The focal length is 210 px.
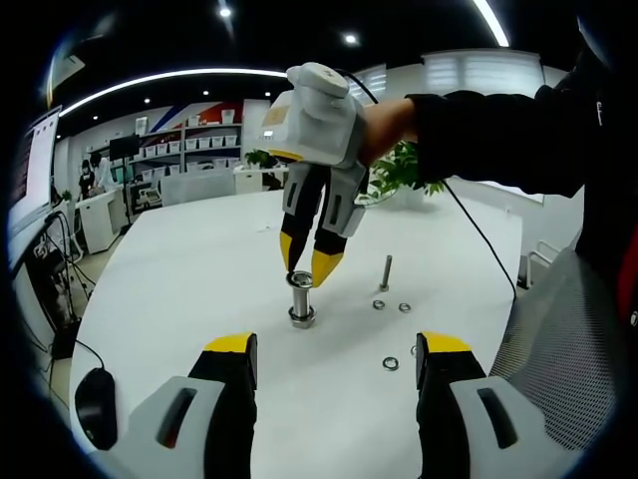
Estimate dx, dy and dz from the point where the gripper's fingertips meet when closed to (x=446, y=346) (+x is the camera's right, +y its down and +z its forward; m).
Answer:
(0.052, -0.009, -0.032)

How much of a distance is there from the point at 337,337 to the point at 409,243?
37.1 centimetres

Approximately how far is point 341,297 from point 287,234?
0.14 m

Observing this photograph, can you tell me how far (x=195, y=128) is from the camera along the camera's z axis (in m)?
3.70

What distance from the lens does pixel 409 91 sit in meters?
2.40

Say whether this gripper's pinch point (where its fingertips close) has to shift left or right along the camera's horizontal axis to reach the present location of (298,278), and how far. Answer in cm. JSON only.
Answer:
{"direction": "left", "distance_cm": 4.1}

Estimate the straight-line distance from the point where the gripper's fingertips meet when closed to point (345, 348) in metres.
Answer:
0.12

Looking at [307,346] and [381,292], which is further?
[381,292]

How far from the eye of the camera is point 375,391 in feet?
0.55

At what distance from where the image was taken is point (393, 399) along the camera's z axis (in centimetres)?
15.6

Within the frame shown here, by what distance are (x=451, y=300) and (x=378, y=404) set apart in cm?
22.6

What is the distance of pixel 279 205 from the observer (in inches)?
33.34

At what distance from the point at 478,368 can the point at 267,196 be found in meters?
1.07

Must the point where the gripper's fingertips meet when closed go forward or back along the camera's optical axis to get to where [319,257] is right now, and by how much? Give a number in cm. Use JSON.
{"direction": "forward", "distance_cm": 9.1}

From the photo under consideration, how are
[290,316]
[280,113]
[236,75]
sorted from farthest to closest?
[236,75] > [290,316] > [280,113]

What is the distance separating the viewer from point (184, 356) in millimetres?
171

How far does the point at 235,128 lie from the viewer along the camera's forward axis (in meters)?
4.32

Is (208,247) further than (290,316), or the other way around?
(208,247)

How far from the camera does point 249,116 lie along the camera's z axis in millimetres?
4411

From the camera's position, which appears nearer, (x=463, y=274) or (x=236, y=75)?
(x=463, y=274)

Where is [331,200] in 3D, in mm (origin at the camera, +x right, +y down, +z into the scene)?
(0, -40, 188)

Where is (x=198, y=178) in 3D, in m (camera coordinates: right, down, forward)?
(-0.723, -0.361, 0.949)

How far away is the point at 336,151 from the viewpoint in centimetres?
14.0

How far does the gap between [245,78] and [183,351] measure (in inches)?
210.04

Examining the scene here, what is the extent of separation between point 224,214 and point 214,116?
5.07 metres

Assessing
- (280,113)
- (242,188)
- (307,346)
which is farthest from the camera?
(242,188)

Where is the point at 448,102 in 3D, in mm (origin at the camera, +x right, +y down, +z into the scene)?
(125, -153, 164)
